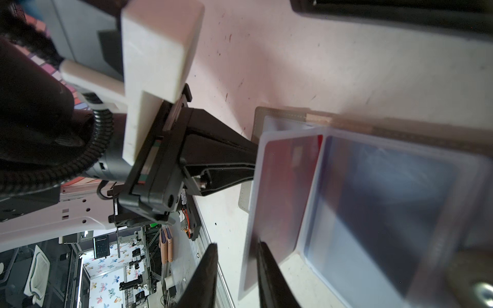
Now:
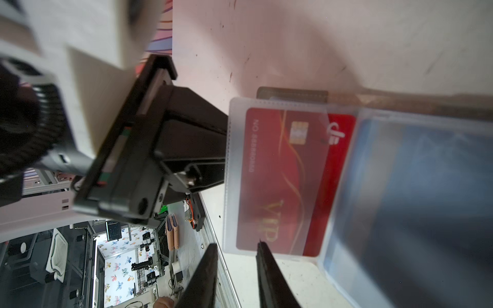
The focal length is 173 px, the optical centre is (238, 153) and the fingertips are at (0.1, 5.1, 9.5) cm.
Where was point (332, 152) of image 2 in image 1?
[306, 161]
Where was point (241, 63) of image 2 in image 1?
[235, 86]
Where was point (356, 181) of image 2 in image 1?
[323, 184]
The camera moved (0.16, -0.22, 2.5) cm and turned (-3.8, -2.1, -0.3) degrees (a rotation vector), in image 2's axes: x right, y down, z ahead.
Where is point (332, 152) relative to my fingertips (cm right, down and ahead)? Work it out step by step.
Match in image 1: (306, 161)
Lens distortion: small
Without the rotation = (306, 161) rotated by (3.8, 2.1, 0.3) degrees = (313, 150)
Shift in x = 313 - 332 = -19 px
Pixels from centre = 313 - 238 = 75 px
Depth = (focal length × move right - pixels from centre × move ahead) / shift = (173 × 0.16 - 75 × 2.5) / (-19) = (27.68 - 187.5) / (-19) = -159.82 / (-19) = 8.4 cm
Right of the camera = (x - centre x) × depth / focal length = (332 - 238) × 8.4 / 173 = 4.6 cm
Down from the camera = (y - centre y) × depth / focal length = (152 - 153) × 8.4 / 173 = 0.0 cm
Offset = (right, down, depth) - fingertips = (4.6, 0.0, 8.4) - (0.1, 5.1, 9.5) = (4.5, -5.1, -1.1) cm
Between the fingers? no
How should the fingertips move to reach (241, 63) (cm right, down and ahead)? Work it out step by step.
Match in image 1: (235, 86)
Lens distortion: small
Without the rotation = (235, 86) rotated by (3.8, 2.1, 0.3) degrees = (242, 72)
Shift in y = 72 - 63 = 9 px, too small to triangulate
Estimated depth ≈ 17.8 cm
Right of the camera ≈ 0.3 cm
Down from the camera ≈ -8.7 cm
Offset = (right, down, depth) - fingertips = (0.3, -8.7, 17.8) - (0.1, 5.1, 9.5) = (0.2, -13.8, 8.3) cm
Between the fingers? no
